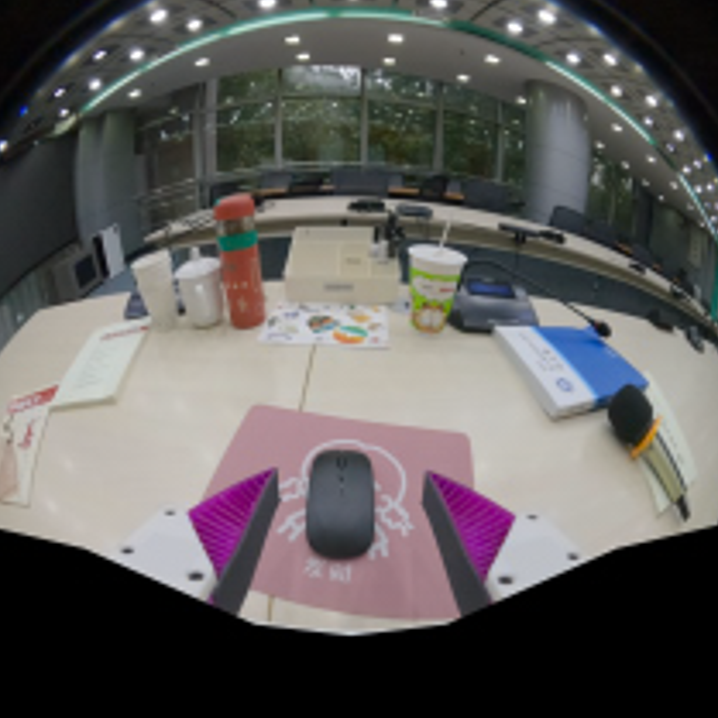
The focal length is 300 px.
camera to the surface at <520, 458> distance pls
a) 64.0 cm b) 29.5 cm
b
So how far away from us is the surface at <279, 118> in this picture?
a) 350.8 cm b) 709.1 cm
a
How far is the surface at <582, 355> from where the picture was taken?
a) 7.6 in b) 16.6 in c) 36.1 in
b
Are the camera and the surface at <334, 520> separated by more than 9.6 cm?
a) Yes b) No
a
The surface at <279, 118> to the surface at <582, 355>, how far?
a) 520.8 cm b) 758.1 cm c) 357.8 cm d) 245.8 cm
a
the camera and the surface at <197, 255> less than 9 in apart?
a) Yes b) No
b
